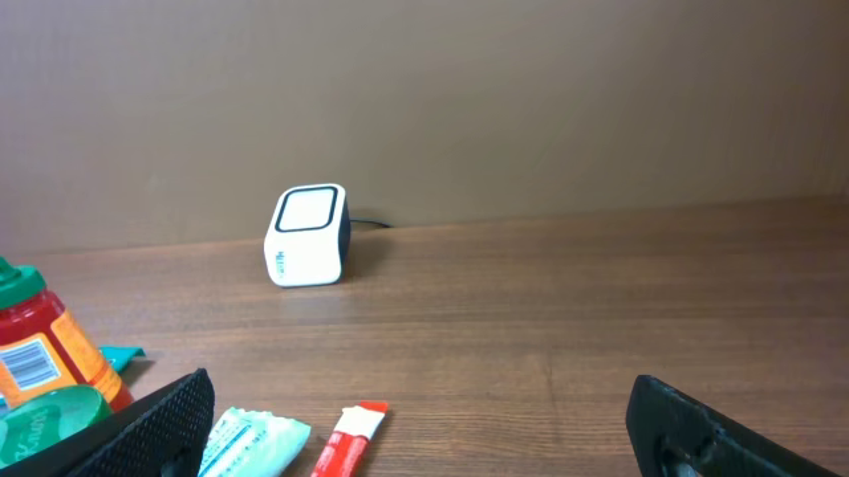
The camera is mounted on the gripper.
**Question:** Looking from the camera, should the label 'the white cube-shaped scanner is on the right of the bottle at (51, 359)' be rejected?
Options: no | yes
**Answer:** no

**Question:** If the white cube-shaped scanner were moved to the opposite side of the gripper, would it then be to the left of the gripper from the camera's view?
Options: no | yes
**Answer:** no

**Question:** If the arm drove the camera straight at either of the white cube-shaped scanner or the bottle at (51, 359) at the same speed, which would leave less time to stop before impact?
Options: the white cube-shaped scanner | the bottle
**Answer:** the bottle

